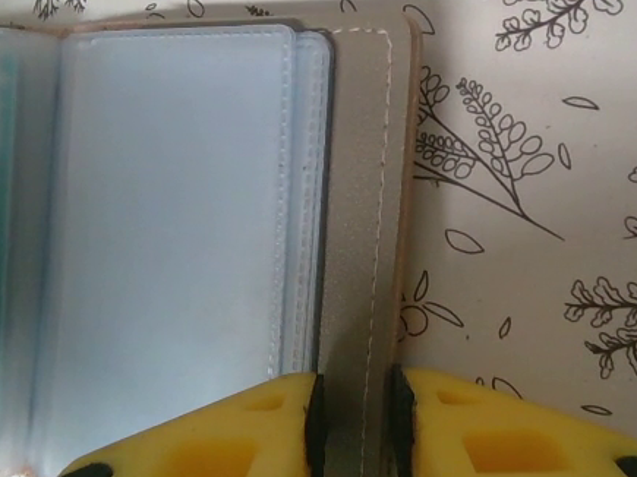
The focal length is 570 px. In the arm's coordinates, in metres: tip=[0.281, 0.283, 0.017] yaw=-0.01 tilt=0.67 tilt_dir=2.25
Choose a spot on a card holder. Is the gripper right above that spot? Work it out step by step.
Card holder: pixel (109, 193)
Where the gripper would land: (360, 397)
Gap right in the picture ≈ -0.049 m
Gap up in the picture ≈ 0.035 m
Picture right, in the arm's axes = (cos(yaw), sin(yaw)) = (cos(-0.01), sin(-0.01)) = (1.000, -0.010)
Picture up, in the arm's axes = (-sin(yaw), cos(yaw)) = (0.010, 1.000)
Move = gap right * picture right + gap up * picture up = -0.049 * (1.000, -0.010) + 0.035 * (0.010, 1.000) = (-0.049, 0.035) m
Target = tip + move = (0.281, 0.283) + (-0.049, 0.035) = (0.232, 0.318) m
Length of the move = sqrt((-0.049)^2 + 0.035^2) = 0.060 m
Lined up (within 0.02 m)? 0.060 >= 0.02, so no
